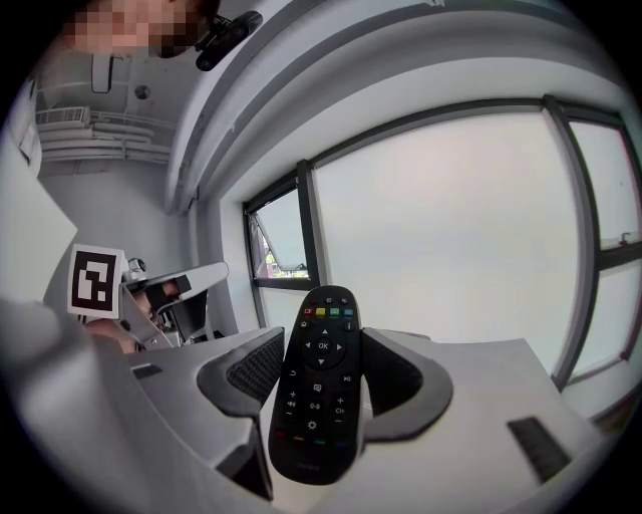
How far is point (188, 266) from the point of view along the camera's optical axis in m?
1.713

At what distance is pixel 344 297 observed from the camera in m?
0.120

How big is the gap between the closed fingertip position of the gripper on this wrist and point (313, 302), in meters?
0.019

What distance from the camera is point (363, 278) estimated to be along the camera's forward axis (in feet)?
2.940

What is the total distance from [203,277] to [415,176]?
0.913 metres

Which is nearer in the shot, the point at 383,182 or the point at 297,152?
the point at 383,182

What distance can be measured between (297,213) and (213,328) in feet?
6.731

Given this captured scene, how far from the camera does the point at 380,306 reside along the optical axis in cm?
84.7

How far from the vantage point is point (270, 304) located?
4.951 feet

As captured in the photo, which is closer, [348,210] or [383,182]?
[383,182]

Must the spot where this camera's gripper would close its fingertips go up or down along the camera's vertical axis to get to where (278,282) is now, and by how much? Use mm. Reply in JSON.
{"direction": "down", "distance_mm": 184}

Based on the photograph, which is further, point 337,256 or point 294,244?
point 294,244

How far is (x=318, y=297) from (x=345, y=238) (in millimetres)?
842

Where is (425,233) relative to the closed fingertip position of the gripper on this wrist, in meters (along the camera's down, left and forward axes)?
(-0.164, -0.515, 0.566)

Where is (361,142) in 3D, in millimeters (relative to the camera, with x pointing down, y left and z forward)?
(-677, -222, 765)

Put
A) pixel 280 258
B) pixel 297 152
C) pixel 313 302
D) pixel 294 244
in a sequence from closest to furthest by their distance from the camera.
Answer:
1. pixel 313 302
2. pixel 297 152
3. pixel 294 244
4. pixel 280 258

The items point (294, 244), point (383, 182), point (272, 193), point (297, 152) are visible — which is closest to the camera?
point (383, 182)

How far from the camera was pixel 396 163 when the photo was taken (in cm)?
70.7

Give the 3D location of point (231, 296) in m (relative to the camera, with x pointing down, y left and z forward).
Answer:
(0.400, 0.907, 1.316)

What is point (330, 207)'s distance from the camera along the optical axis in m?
0.977

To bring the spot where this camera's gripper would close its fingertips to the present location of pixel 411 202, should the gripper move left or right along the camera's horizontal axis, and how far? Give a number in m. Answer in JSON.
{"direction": "right", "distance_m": 0.458}

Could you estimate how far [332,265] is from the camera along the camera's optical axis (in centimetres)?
101.6

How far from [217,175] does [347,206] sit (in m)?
1.333

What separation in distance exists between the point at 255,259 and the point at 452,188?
1.701m

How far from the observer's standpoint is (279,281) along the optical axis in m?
1.279

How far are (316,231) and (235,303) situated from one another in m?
1.104

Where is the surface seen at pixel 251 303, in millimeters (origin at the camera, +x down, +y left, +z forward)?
(508, 771, 1472)
